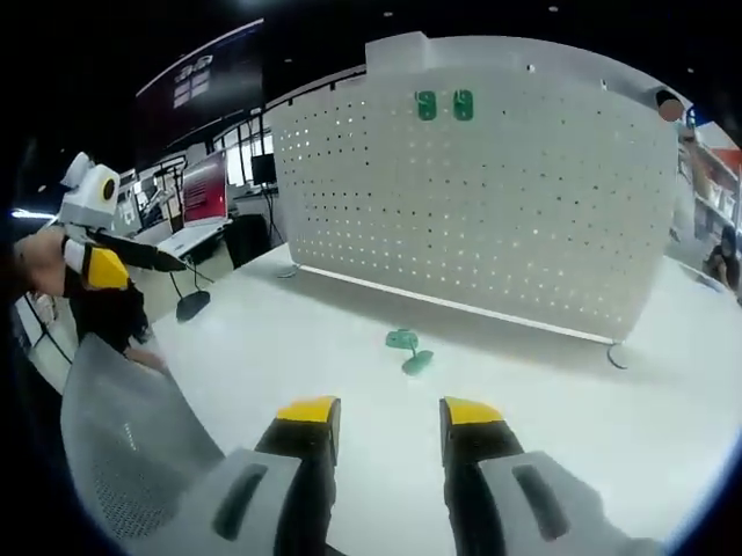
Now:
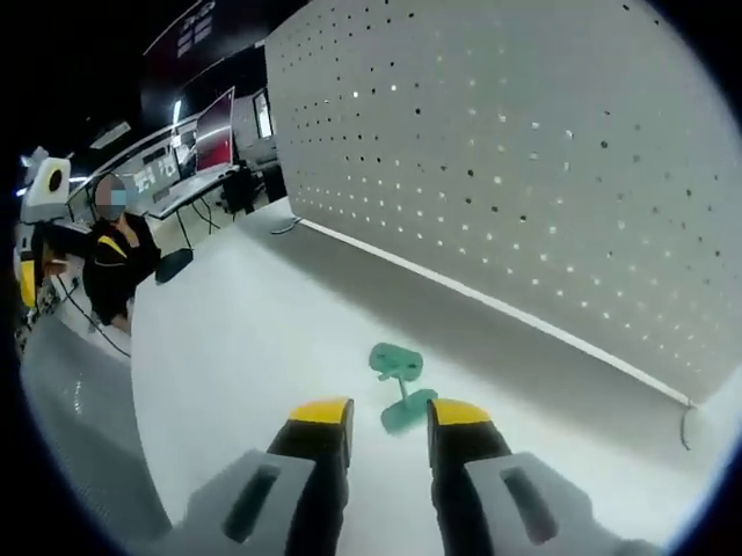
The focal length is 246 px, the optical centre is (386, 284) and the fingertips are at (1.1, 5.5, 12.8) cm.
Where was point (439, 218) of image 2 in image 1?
[418, 257]
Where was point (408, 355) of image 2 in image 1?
[412, 335]
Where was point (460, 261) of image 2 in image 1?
[437, 284]
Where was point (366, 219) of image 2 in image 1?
[362, 263]
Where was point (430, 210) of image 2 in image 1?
[411, 253]
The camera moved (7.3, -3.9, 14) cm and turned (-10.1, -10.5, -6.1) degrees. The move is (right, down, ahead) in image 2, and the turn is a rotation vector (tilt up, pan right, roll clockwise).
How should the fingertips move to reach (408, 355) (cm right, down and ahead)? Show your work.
In image 1: (412, 335)
Lens distortion: small
With the camera's turn undone = (412, 335) rotated by (10.1, 10.5, 6.1) degrees = (455, 297)
Shift in y = 297 - 355 = -58 px
Pixels from centre = 297 - 284 = 13 px
Depth = (focal length · move down - pixels from centre · move ahead) / shift = (246 · (-3.9) - 13 · 14) / (-58) = (-959.4 - 182) / (-58) = -1141.4 / (-58) = 19.7 cm
Right of the camera ≈ 1.8 cm
Down from the camera ≈ 5.9 cm
From the fingertips = (right, down, depth) - fingertips = (1.8, 5.9, 19.7) - (1.1, 5.5, 12.8) = (0.7, 0.4, 6.9) cm
Between the fingers? no
